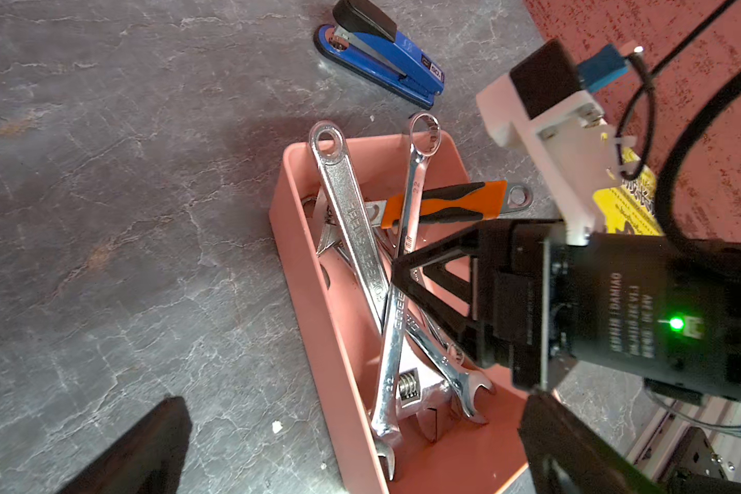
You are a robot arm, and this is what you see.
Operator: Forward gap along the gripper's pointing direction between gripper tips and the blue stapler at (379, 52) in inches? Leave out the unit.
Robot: 13.6
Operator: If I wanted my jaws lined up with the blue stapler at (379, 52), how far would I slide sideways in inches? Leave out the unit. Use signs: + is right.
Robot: 1.0
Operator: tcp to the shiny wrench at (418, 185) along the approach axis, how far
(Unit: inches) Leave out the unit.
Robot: 7.4
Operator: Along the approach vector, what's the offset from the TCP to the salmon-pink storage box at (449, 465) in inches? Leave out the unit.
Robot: 3.3
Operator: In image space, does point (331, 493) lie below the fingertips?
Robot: yes
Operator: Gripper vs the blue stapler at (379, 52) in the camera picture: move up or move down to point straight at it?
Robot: up
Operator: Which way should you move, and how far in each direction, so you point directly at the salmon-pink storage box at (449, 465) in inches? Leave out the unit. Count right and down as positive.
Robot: [2.6, 6.9]
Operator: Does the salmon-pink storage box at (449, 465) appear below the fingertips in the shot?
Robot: yes
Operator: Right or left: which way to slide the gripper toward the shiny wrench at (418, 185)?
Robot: right
